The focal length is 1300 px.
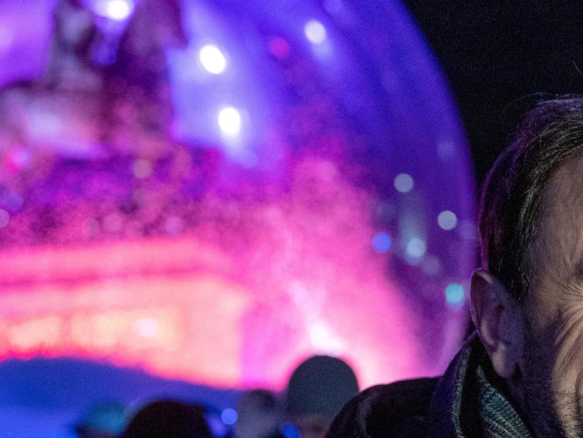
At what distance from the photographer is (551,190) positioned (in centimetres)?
176

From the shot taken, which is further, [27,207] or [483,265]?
[27,207]

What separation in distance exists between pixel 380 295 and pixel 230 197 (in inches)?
56.5

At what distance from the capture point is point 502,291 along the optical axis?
1.84 meters

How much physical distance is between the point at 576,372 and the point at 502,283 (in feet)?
0.70

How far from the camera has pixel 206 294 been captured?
10.4 metres

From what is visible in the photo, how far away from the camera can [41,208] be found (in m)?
10.4

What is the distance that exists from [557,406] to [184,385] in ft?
28.0

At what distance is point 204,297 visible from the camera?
10.4 meters

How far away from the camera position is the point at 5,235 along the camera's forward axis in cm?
1046

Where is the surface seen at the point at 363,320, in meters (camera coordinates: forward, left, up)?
(9.97, -0.55, -0.78)

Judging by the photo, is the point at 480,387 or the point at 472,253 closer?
the point at 480,387

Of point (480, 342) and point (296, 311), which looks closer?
point (480, 342)

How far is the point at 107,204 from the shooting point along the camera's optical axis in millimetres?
10395

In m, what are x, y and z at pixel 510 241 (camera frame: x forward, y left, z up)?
(1.83, -0.31, -0.03)

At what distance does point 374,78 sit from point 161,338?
107 inches

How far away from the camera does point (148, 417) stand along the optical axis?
362 cm

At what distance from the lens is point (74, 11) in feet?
34.3

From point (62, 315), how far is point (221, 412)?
162 cm

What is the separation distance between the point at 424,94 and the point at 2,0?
3492 millimetres

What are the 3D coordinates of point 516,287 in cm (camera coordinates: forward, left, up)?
(180, -31, -10)
